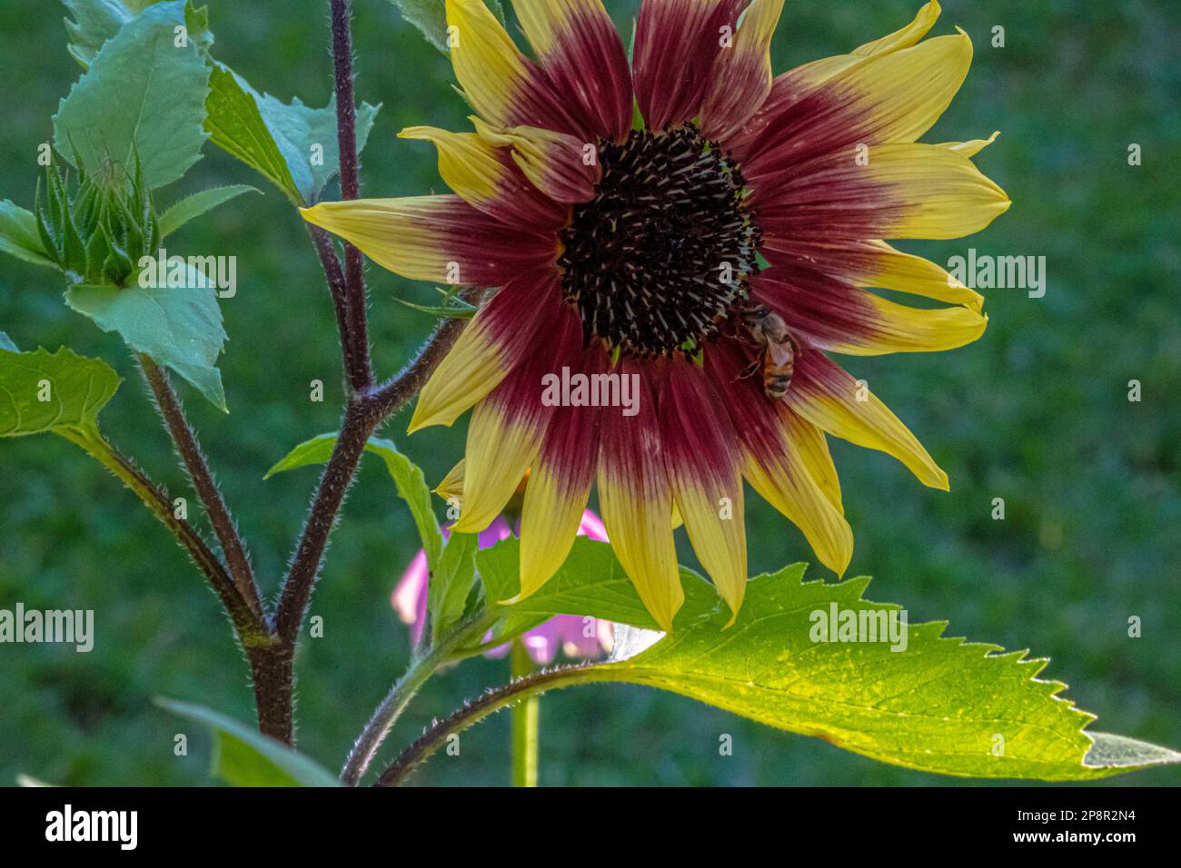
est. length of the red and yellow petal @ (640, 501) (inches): 1.5
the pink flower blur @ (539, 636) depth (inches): 15.5
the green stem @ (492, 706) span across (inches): 0.1
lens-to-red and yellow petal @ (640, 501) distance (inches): 11.7
